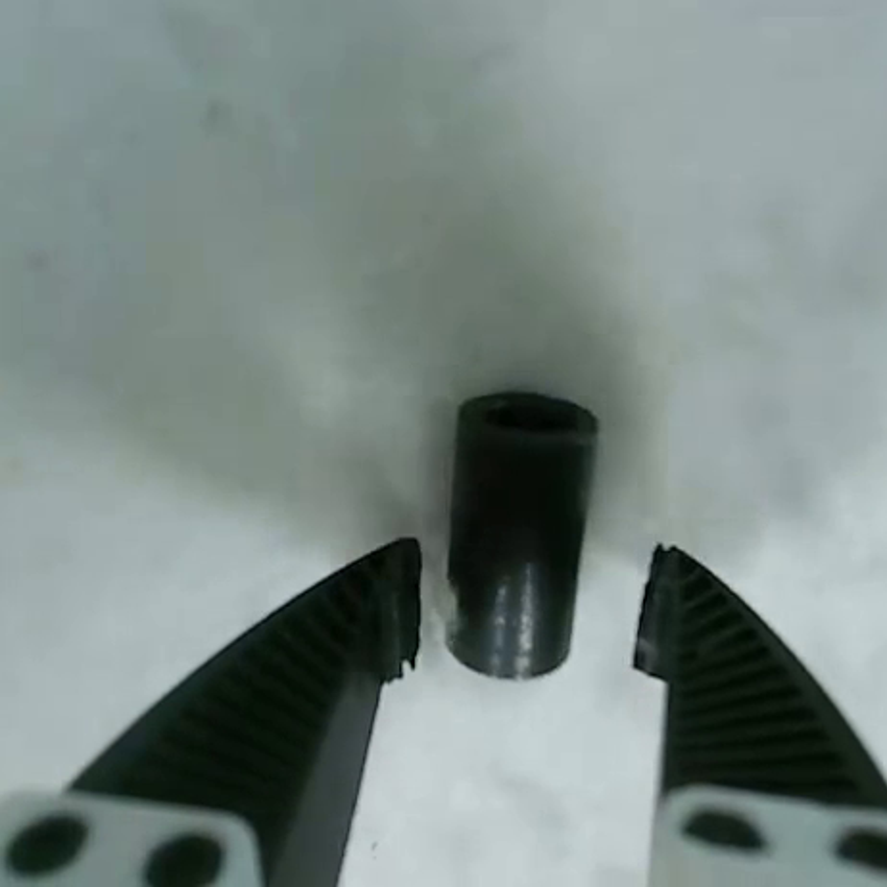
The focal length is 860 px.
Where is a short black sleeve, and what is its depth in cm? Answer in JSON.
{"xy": [517, 534], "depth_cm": 10.8}
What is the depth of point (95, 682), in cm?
13.2
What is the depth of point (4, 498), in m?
0.120
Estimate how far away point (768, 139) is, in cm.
11.1
